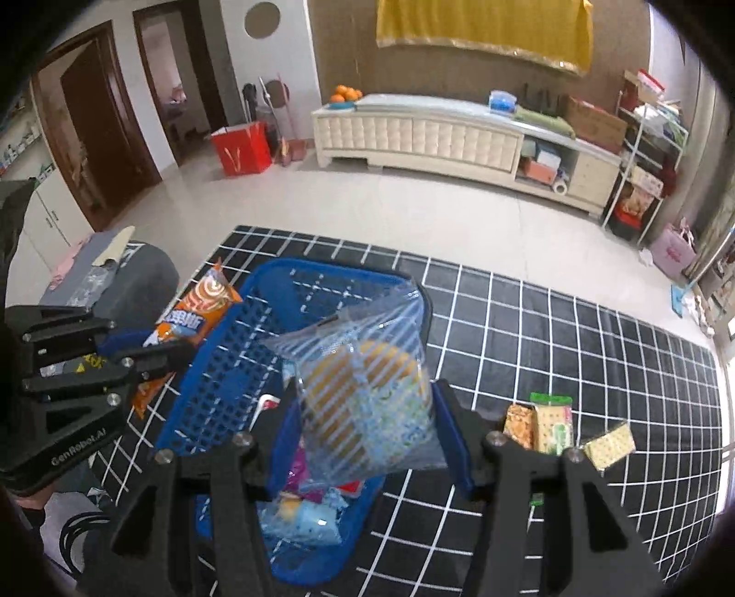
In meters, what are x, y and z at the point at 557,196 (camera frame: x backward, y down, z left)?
(-1.063, -0.568, -0.920)

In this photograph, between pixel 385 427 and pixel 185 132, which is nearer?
pixel 385 427

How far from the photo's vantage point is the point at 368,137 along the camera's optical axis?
119.6 centimetres

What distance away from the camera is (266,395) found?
10.89 inches

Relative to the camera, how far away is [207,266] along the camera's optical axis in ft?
1.409

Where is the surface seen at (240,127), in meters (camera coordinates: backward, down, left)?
(-1.266, -1.084, 0.742)

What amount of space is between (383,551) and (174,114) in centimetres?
419.9

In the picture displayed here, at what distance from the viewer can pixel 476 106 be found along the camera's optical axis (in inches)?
39.92

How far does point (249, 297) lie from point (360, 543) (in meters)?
0.244

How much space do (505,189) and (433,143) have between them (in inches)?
16.85

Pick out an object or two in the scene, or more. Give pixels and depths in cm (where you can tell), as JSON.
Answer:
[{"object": "mat", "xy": [551, 331], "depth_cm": 29.9}, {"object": "clear striped bag", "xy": [363, 390]}]

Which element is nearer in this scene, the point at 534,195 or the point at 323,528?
the point at 323,528

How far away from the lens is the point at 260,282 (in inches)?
9.47

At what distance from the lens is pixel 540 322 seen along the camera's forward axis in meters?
0.308

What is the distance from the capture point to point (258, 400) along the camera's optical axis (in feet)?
0.904

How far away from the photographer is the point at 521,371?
0.898 feet

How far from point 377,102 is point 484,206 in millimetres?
699

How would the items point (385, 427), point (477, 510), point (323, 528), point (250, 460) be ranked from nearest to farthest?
point (250, 460) → point (385, 427) → point (323, 528) → point (477, 510)
